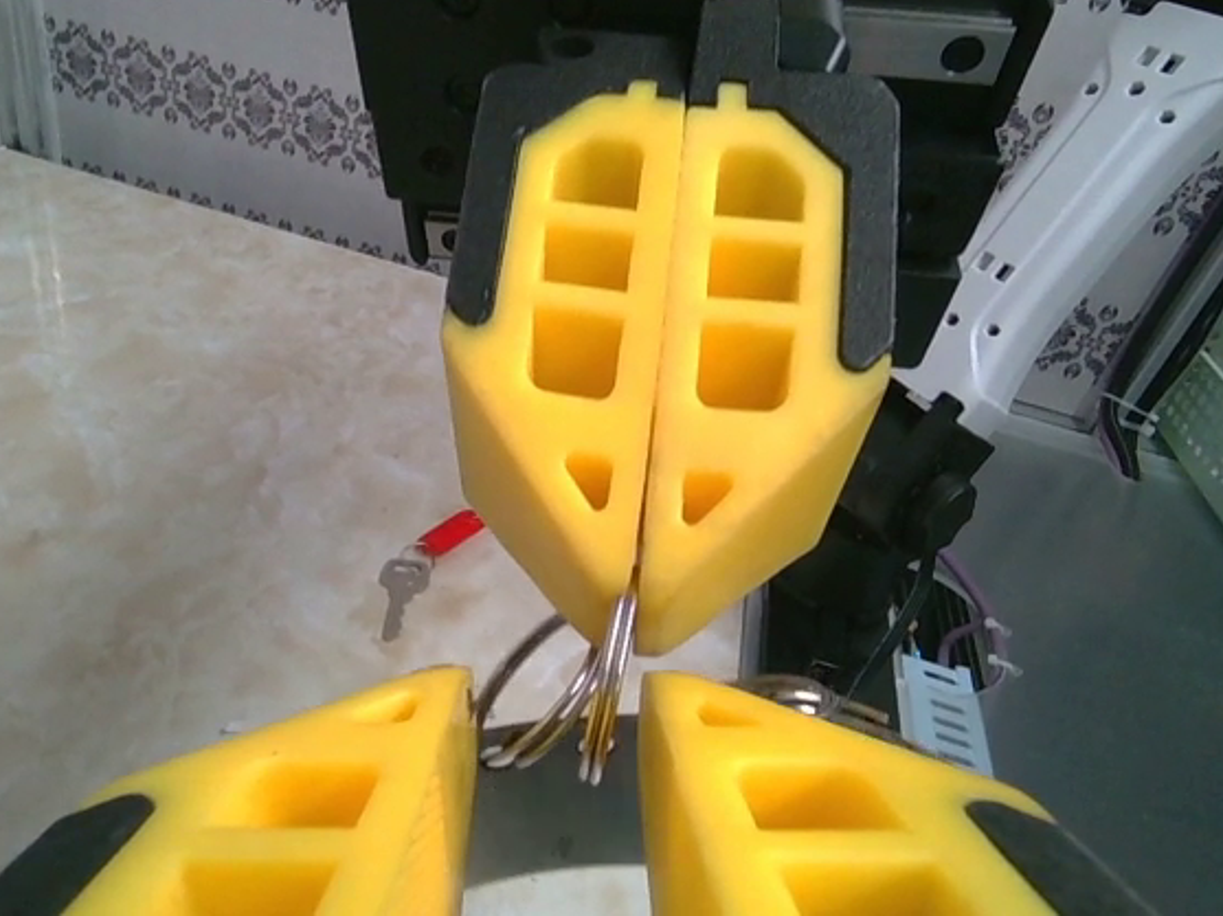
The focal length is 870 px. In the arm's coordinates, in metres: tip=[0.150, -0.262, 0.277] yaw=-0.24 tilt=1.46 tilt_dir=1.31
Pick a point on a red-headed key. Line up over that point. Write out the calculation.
Red-headed key: pixel (418, 561)
Going straight down, the gripper lands at: (559, 711)
Gap right in the image ≈ -0.027 m
Gap up in the image ≈ 0.286 m
Image right, in the arm's axes = (cos(yaw), sin(yaw)) = (cos(-0.24), sin(-0.24)) = (0.971, -0.238)
Image up, in the arm's axes = (-sin(yaw), cos(yaw)) = (0.238, 0.971)
Move = gap right · image right + gap up · image up = -0.027 · (0.971, -0.238) + 0.286 · (0.238, 0.971) = (0.042, 0.284) m
Target = tip + move = (0.150, -0.262) + (0.042, 0.284) = (0.192, 0.022) m
Distance to move = √(0.042² + 0.284²) = 0.287 m
Lined up before moving (within 0.02 m)? 0.287 ≥ 0.02, so no
